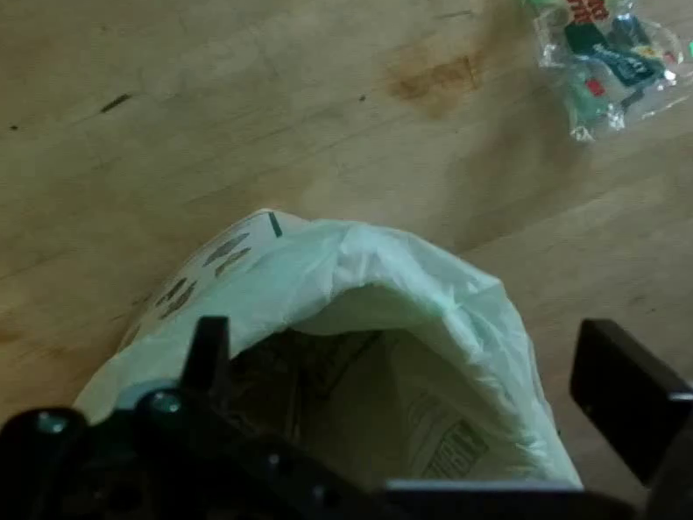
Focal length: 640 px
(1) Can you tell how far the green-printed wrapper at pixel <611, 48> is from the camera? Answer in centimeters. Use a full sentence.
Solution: The z-distance from the camera to the green-printed wrapper at pixel <611, 48> is 45.9 cm.
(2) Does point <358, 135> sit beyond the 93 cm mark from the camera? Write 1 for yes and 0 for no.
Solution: 0
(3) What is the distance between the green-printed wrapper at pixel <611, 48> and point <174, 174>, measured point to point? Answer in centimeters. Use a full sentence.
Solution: The direct distance between the green-printed wrapper at pixel <611, 48> and point <174, 174> works out to 30.8 cm.
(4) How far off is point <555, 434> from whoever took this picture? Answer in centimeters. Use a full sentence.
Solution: The depth of point <555, 434> is 29.3 cm.
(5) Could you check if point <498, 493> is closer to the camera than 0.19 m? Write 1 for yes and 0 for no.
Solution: 1
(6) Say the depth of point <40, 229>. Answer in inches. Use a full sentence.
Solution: In this image, the depth of point <40, 229> is roughly 16.7 in.
